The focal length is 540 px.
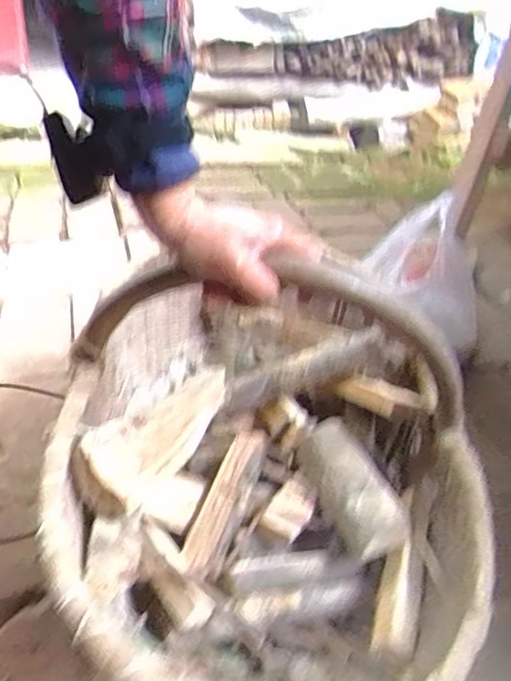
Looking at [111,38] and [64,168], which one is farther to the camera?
[64,168]

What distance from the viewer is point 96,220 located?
1.313m

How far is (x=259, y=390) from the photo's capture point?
0.652 meters

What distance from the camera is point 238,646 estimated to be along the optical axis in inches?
17.90

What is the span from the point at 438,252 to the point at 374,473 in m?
0.466

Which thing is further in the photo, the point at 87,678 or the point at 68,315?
the point at 68,315

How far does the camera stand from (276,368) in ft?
2.098

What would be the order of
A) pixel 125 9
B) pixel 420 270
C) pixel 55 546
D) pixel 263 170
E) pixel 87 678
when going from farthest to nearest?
pixel 263 170
pixel 420 270
pixel 87 678
pixel 55 546
pixel 125 9

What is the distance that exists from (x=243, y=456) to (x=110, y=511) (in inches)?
5.53

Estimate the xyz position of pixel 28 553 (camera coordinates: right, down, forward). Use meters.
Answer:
(-0.246, 0.231, 0.585)

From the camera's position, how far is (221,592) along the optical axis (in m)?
0.455

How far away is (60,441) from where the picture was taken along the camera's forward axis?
1.397ft

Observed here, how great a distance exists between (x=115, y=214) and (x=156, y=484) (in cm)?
89.7

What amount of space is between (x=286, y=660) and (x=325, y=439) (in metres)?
0.207

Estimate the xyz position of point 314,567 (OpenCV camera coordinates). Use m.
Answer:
(0.054, 0.210, 0.499)

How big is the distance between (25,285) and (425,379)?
819 millimetres

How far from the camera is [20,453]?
2.297ft

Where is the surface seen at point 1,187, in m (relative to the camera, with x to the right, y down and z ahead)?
(-0.648, -0.390, 1.377)

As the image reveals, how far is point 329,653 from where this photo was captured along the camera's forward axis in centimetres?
47.7

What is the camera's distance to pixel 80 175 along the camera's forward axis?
0.408 meters

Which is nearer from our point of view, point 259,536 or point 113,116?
point 113,116

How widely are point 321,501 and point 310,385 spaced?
0.152 meters

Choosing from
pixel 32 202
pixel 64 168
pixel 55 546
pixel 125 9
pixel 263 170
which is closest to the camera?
pixel 125 9
